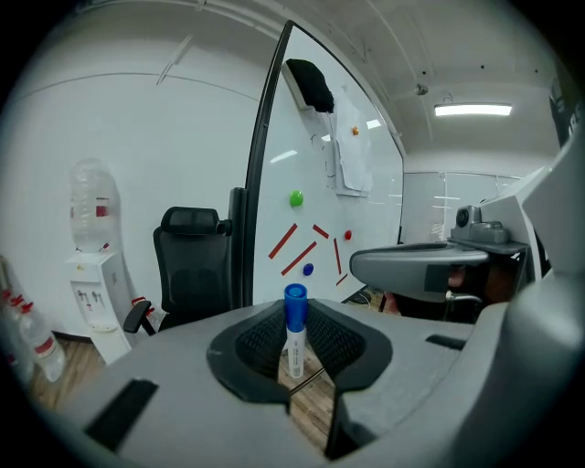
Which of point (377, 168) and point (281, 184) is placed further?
point (377, 168)

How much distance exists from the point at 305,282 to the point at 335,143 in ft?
1.145

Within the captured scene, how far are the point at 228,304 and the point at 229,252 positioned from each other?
0.299 ft

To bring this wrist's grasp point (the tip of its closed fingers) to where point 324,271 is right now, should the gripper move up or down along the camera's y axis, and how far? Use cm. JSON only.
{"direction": "down", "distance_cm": 4.6}

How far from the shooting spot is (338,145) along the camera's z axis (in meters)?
0.301

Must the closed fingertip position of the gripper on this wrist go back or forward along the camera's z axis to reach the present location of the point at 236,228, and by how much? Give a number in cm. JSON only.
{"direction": "forward", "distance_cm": 7.5}

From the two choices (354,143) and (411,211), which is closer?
(354,143)

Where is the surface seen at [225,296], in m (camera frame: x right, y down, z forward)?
(-0.108, 0.102, 0.196)

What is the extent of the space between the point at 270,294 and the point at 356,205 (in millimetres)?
359

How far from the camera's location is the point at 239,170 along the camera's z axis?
7.37 inches

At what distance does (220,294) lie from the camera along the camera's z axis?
19.1cm

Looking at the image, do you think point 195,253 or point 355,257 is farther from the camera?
point 195,253

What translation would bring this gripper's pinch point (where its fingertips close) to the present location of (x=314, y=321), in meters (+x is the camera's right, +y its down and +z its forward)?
(0.009, 0.015, -0.014)

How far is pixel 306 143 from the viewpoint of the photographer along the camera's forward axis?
25.2 cm

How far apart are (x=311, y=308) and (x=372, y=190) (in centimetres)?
53.3

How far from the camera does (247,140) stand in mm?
185

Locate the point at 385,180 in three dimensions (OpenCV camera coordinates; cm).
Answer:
(45.3, -25.9, 58.2)

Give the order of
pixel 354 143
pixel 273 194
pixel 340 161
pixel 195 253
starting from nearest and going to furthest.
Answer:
1. pixel 195 253
2. pixel 273 194
3. pixel 340 161
4. pixel 354 143

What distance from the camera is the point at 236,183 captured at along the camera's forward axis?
0.615ft

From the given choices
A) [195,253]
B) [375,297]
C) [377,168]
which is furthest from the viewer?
[375,297]

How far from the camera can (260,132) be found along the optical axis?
0.191 m

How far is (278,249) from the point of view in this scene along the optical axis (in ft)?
0.813

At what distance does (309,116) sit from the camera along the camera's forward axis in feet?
0.804

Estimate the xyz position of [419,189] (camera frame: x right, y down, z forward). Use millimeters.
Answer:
(2539, -878, 2143)

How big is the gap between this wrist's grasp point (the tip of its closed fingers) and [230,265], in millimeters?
127

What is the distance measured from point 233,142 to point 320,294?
39.0cm

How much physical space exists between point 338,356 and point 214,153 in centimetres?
25.3
